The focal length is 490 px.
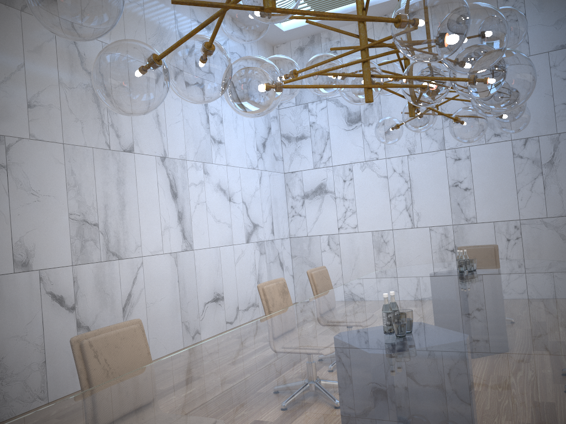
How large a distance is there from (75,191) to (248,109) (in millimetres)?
3501

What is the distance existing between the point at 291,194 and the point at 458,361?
749 cm

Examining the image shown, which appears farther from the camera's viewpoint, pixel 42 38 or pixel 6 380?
pixel 42 38

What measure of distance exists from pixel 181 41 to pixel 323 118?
7.53 metres

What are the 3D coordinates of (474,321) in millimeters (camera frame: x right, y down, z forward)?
(1061, 605, 2715)

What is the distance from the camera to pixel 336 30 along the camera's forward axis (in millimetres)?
2547

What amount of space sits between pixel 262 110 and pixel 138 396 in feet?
4.32

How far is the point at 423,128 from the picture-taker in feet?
13.0

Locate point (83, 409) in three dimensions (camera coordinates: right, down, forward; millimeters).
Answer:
(-739, 733, 1817)

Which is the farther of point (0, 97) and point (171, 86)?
point (0, 97)

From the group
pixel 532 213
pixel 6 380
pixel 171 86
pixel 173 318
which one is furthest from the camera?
pixel 532 213

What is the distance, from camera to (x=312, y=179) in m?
9.20

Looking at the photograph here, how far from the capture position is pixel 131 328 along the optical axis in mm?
2731

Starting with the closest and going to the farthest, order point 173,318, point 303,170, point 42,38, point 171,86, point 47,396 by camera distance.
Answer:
point 171,86 → point 47,396 → point 42,38 → point 173,318 → point 303,170

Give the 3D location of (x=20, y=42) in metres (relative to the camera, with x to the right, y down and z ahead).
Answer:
(-2.51, -1.63, 4.69)

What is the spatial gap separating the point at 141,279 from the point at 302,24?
5443mm

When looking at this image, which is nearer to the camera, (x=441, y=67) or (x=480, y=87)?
(x=480, y=87)

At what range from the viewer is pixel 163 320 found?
6.08 meters

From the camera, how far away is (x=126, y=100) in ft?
5.81

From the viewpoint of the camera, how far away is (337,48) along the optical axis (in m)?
2.74

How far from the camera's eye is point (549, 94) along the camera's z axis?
741 centimetres

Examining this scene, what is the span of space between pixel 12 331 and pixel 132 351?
231cm

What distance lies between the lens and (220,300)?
7.19 metres
